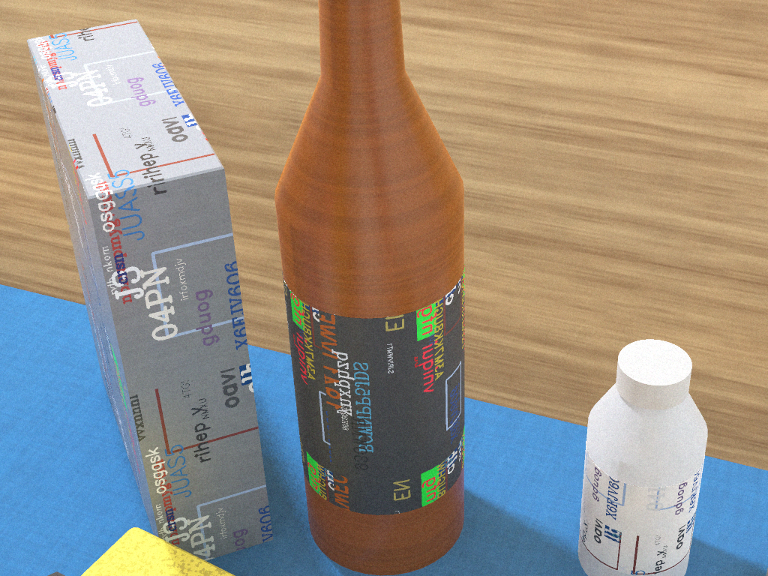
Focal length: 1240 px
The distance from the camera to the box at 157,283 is 49 cm.
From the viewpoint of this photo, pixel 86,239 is 52 cm away.
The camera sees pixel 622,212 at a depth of 72 cm.
